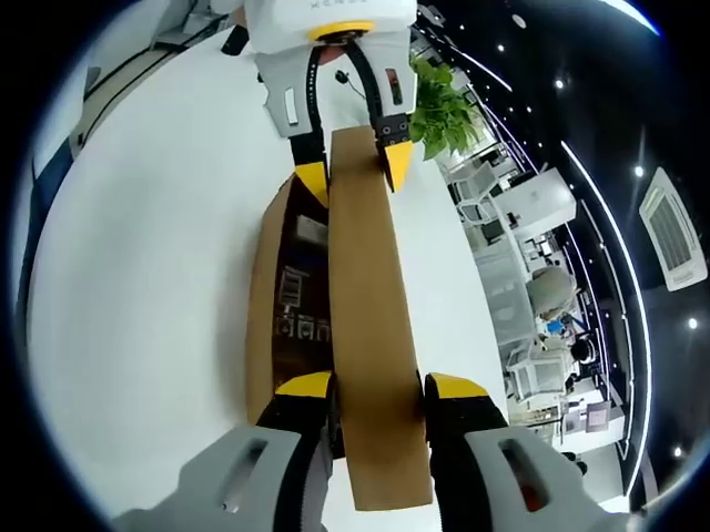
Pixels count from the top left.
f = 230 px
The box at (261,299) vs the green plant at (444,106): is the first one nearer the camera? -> yes
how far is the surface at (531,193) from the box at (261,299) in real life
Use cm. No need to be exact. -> It's about 609 centimeters.
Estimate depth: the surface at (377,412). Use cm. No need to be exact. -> Roughly 10 centimeters.
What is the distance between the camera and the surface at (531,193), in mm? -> Roughly 4420 millimeters.
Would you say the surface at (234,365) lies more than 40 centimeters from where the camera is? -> no
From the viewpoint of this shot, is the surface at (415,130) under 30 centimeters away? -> no
